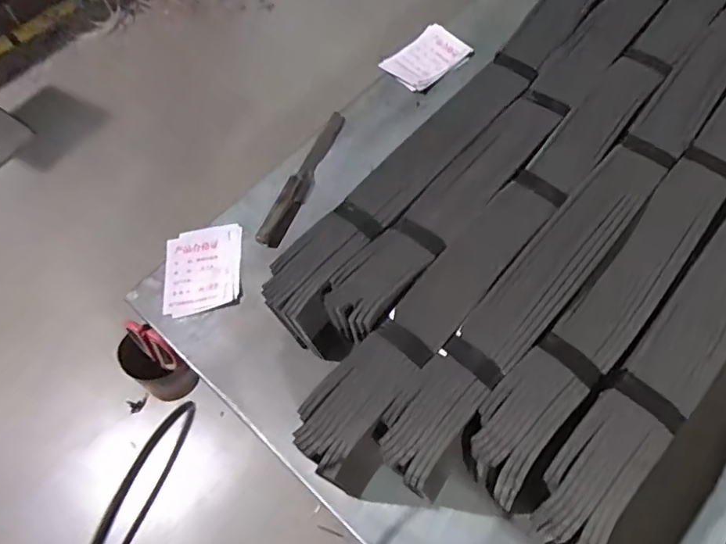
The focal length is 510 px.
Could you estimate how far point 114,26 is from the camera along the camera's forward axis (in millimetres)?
2357

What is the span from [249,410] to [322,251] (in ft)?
0.613

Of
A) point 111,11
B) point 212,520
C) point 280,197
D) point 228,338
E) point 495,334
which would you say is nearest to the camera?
point 495,334

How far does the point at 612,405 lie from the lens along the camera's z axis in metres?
0.399

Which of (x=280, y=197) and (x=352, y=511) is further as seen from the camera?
(x=280, y=197)

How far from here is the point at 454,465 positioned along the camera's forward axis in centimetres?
48.0

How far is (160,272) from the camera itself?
2.079 feet

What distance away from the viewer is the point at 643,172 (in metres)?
0.503

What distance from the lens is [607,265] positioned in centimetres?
45.7

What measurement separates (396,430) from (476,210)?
22.5 cm

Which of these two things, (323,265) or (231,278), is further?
(231,278)

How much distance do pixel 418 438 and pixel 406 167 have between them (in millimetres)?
279

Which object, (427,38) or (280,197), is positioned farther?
(427,38)

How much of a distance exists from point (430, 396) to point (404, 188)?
0.219 metres

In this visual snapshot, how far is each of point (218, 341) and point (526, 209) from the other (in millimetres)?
369

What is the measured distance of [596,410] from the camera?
0.399m

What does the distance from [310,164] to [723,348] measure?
0.509 meters

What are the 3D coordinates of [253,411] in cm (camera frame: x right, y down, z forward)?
(-11.4, 14.5, 53.6)

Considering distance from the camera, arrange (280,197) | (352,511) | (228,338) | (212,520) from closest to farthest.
1. (352,511)
2. (228,338)
3. (280,197)
4. (212,520)

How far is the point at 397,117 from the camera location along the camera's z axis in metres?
0.732

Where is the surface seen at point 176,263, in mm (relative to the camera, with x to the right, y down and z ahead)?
(-232, -11, 644)

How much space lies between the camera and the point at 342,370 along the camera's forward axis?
1.437 feet

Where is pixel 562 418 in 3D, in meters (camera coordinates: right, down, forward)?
(0.160, 0.117, 0.401)
